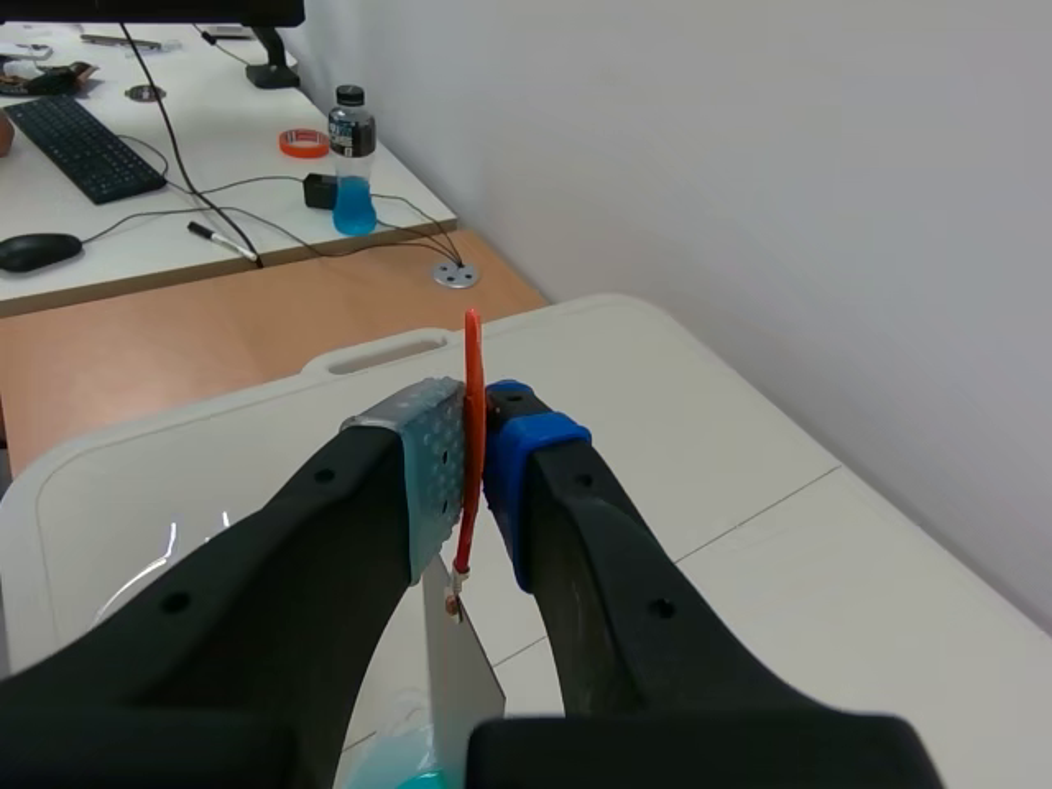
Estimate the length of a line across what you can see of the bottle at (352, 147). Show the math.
Actual size ~ 22.5 cm
Opposite edges: (352, 86), (352, 234)
Apparent size = 234 - 86 = 148 px
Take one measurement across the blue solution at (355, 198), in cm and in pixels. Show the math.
Actual size ~ 9.0 cm
Opposite edges: (355, 178), (355, 235)
Apparent size = 235 - 178 = 57 px
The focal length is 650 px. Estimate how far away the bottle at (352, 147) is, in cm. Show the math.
Depth = focal length * actual size / apparent size = 650 * 22.5 / 148 = 98.8 cm
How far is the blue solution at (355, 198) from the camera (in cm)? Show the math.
Depth = focal length * actual size / apparent size = 650 * 9.0 / 57 = 102.6 cm
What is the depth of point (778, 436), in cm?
52.7
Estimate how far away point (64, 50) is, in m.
1.402
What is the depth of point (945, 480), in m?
0.571
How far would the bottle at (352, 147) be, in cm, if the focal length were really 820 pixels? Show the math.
Depth = focal length * actual size / apparent size = 820 * 22.5 / 148 = 124.7 cm
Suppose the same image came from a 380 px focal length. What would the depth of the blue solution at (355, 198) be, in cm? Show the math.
Depth = focal length * actual size / apparent size = 380 * 9.0 / 57 = 60.0 cm
